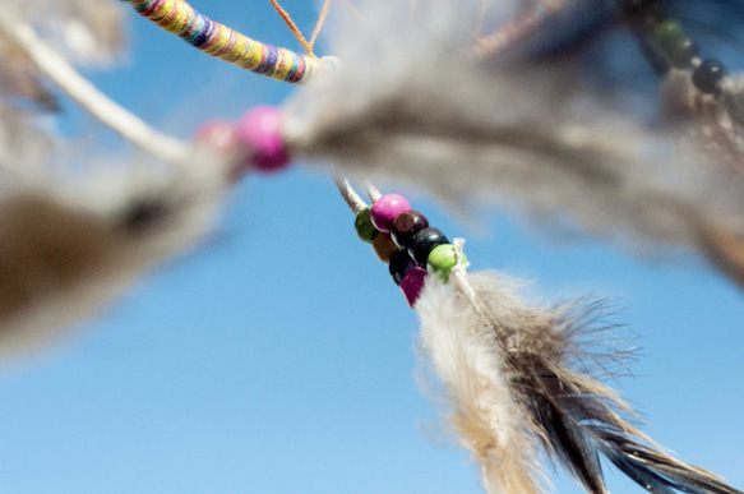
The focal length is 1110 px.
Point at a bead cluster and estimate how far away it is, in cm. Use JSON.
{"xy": [406, 244], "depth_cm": 24.6}
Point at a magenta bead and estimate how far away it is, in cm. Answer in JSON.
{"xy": [263, 138], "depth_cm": 17.9}
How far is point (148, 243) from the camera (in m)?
0.173
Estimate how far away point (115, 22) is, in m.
0.216
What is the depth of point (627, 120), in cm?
17.2
